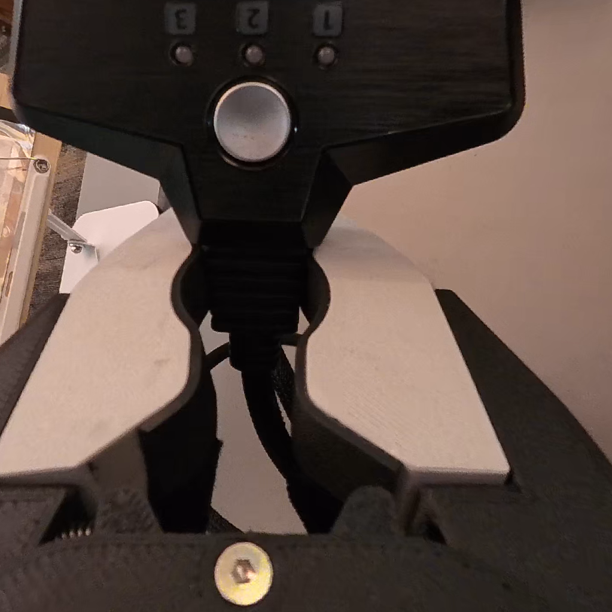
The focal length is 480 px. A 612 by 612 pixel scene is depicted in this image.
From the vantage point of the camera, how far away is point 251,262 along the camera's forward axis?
0.340ft

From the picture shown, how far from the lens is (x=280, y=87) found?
0.265 feet

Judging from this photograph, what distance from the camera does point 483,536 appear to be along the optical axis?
6.4cm

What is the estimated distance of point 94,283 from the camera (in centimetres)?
9.1

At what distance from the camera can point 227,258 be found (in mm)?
103

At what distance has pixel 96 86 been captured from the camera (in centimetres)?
7.9

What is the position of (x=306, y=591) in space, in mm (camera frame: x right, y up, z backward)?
(-1, -28, -54)

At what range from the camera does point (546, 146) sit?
295mm

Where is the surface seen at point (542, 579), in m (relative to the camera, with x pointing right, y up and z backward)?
(0.025, -0.029, -0.061)

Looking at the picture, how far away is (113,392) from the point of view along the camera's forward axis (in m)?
0.073

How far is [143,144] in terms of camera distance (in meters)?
0.084
